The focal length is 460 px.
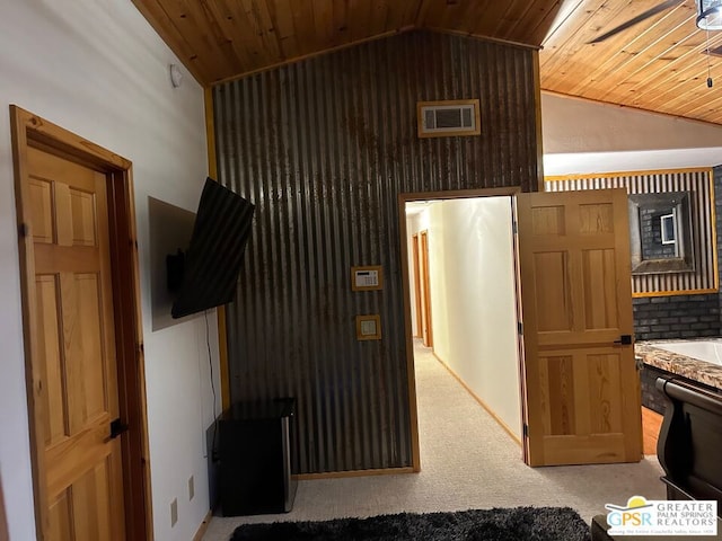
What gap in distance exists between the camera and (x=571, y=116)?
4086 mm

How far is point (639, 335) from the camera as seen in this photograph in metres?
5.11

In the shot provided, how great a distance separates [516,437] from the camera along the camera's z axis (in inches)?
149

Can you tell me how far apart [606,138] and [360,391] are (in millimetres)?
3102

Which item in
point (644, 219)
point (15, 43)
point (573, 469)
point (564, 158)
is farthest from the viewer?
point (644, 219)

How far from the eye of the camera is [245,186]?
11.0 ft

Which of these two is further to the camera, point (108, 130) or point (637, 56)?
point (637, 56)

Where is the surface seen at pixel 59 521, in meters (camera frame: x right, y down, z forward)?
(-0.99, 0.83, 1.51)

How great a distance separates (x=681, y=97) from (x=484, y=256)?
6.66 feet

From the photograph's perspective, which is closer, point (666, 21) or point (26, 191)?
point (26, 191)

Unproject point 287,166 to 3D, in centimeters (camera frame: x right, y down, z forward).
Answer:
(-54, -76, 335)

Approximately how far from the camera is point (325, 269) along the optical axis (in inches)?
132

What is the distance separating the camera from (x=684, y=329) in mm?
5105

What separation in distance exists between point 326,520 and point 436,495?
0.74 meters

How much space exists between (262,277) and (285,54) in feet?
5.19

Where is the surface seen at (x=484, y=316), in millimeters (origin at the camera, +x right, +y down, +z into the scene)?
(1214, 449, 4504)

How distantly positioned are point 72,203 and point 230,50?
65.8 inches

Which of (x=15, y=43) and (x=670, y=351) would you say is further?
(x=670, y=351)

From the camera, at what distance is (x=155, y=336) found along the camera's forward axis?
220cm

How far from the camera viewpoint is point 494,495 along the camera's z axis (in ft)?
9.74

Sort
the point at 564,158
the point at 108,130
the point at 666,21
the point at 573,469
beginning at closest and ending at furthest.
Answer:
the point at 108,130 < the point at 666,21 < the point at 573,469 < the point at 564,158

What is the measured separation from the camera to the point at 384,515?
2781mm

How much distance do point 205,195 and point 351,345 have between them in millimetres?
1651
